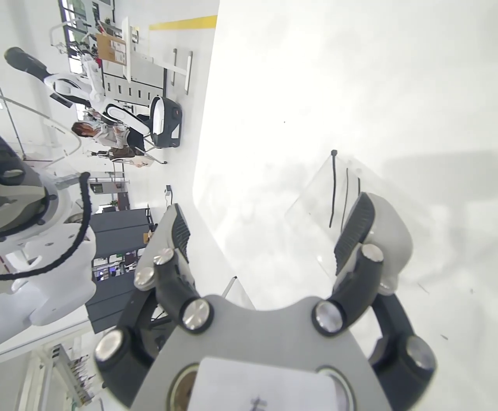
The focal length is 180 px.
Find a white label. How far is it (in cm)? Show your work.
Position in the image: (225, 385)
Endpoints: (194, 384), (333, 384)
Span in the image = 333 − 194 = 139 px
Physical span ≈ 3.6 cm
Distance from the camera = focal length × physical span / span in the image = 180 × 3.6 / 139 = 4.7 cm
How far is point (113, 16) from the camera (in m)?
4.409
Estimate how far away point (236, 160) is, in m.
0.350
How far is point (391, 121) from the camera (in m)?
0.156
